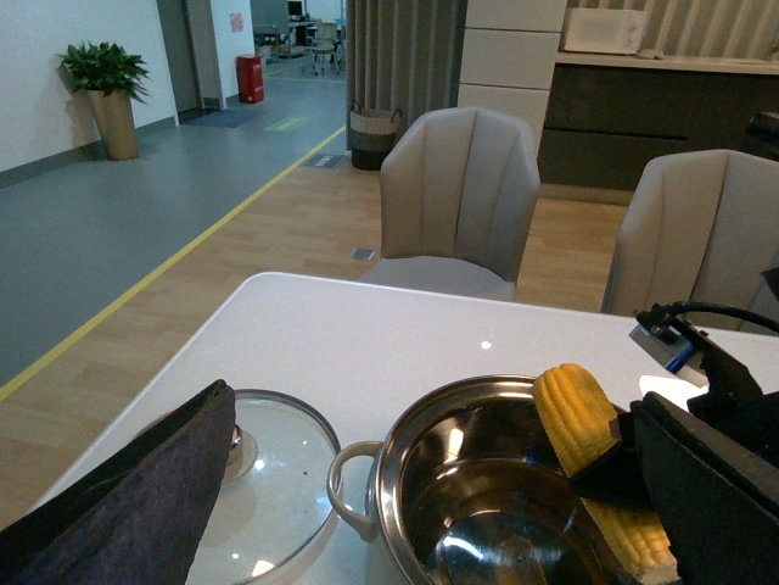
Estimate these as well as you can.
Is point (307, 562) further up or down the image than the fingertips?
down

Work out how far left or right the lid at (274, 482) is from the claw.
12.3 centimeters left

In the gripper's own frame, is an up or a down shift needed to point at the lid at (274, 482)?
down

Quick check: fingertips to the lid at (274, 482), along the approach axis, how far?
~25.5 centimeters

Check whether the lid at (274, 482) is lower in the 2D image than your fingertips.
yes

